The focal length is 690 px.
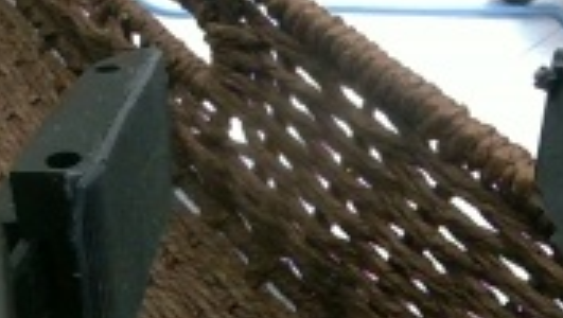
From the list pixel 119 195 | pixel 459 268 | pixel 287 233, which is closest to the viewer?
pixel 119 195

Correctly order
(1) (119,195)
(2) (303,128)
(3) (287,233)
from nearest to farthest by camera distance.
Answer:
(1) (119,195)
(2) (303,128)
(3) (287,233)

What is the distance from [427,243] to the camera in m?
0.17

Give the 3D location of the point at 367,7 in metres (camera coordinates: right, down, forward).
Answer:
(0.044, -0.076, 0.349)

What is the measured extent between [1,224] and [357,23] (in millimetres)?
281

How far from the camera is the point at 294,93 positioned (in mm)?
187

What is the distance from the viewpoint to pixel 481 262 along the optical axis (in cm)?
15.5

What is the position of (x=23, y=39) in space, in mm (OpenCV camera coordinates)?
(-116, -54, 317)

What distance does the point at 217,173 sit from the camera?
0.23m

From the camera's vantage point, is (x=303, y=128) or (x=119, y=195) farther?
(x=303, y=128)

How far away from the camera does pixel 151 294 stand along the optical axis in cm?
24.0

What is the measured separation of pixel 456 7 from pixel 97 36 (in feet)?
0.61

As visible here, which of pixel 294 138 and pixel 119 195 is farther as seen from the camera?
pixel 294 138

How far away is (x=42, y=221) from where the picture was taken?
79 millimetres

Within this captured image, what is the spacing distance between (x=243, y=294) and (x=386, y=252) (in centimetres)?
7.6

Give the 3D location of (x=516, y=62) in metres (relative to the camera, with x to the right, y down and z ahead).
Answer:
(0.114, -0.047, 0.329)

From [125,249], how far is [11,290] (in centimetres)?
2.1

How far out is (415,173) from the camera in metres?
0.16

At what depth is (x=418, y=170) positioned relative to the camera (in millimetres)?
160

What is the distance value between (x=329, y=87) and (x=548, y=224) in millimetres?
64

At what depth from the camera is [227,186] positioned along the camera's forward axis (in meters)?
0.23

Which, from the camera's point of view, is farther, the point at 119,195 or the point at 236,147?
the point at 236,147

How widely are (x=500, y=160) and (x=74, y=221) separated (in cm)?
8.9
